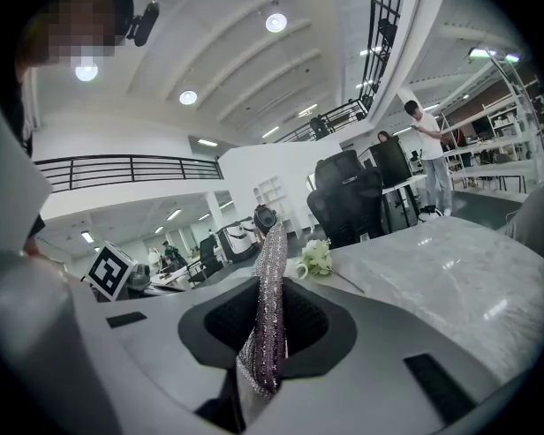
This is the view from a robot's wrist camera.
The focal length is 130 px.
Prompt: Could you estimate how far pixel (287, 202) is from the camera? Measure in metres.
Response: 3.9

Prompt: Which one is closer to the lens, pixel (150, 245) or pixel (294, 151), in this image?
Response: pixel (294, 151)

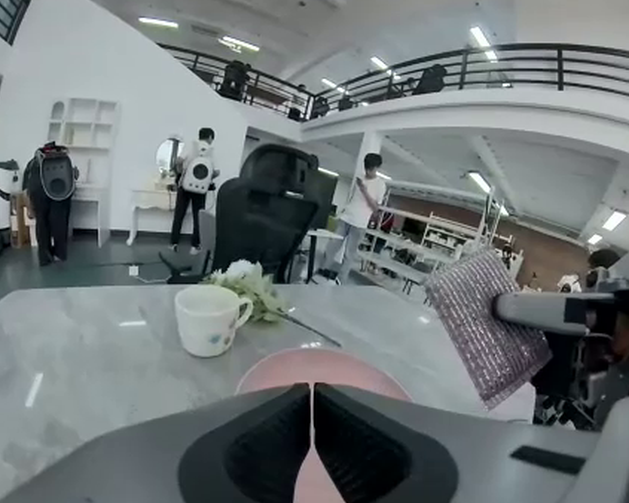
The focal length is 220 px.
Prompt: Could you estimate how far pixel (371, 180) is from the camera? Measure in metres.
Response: 2.4

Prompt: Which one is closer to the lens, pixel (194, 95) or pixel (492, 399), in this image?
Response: pixel (492, 399)

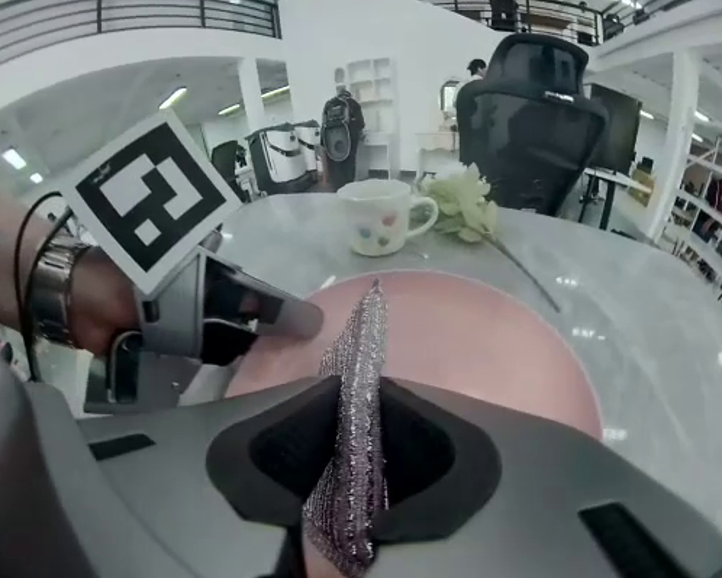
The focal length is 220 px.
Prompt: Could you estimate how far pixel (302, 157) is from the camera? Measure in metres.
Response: 3.1

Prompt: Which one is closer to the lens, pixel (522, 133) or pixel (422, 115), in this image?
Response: pixel (522, 133)

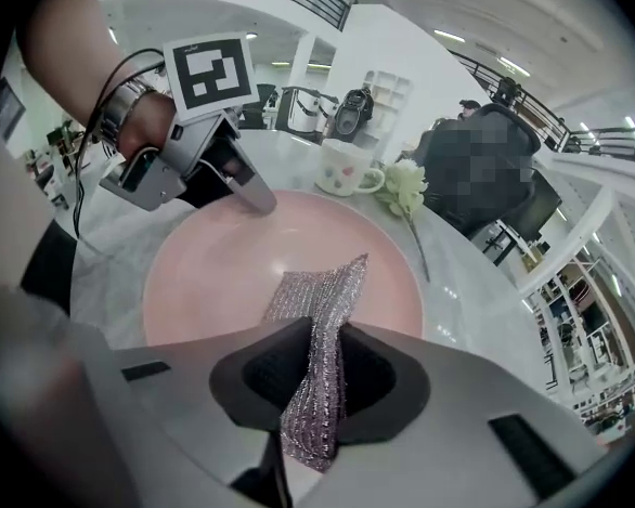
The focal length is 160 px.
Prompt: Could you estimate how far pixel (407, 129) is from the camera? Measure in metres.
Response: 2.4

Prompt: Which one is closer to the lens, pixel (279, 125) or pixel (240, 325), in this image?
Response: pixel (240, 325)

